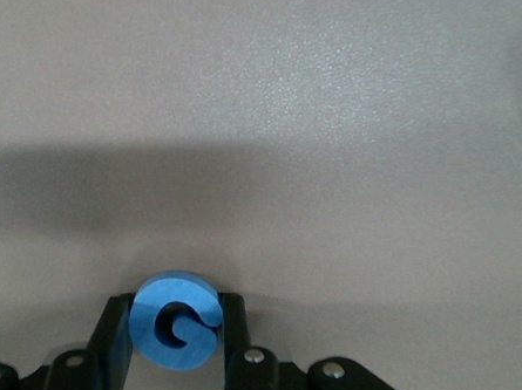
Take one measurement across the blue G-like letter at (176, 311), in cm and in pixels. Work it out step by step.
True size ≈ 3.1 cm
Endpoints: (165, 367), (184, 272)
Apparent size = √((184 - 165)² + (367 - 272)²) = 97 px
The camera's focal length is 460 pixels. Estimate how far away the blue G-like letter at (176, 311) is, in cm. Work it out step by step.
Depth = focal length · true size / apparent size = 460 · 3.1 / 97 = 14.7 cm
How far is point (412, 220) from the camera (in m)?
0.152
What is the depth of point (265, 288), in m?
0.153
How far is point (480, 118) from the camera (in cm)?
15.0
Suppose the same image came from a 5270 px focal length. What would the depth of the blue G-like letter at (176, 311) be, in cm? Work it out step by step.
Depth = focal length · true size / apparent size = 5270 · 3.1 / 97 = 168.4 cm
